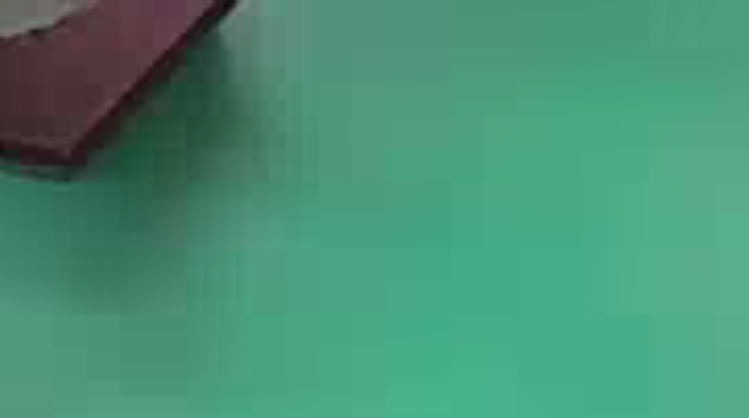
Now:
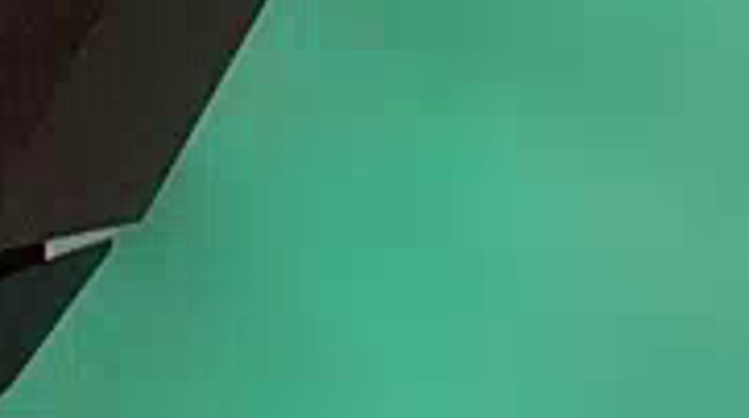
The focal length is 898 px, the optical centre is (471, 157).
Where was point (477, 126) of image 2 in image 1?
[657, 175]
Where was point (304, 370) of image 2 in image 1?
out of view
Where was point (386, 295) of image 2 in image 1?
[537, 365]
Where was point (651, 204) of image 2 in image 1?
out of view
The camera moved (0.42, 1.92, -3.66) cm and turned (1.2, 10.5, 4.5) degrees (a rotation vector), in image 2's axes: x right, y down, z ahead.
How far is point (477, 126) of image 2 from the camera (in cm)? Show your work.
In image 1: (657, 175)
Lens distortion: small
Corrected for the turn = (657, 175) rotated by (-1.2, -10.5, -4.5) degrees = (492, 185)
Parallax in y = 185 - 126 = 59 px
Pixels from centre = 185 - 157 = 28 px
Depth = (focal length * move down - pixels from centre * move ahead) / parallax = (898 * 1.92 - 28 * (-3.66)) / 59 = (1724.16 - (-102.48)) / 59 = 1826.64 / 59 = 31.0 cm
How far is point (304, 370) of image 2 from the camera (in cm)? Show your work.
In image 1: out of view, so can't triangulate
Depth ≈ 26.6 cm
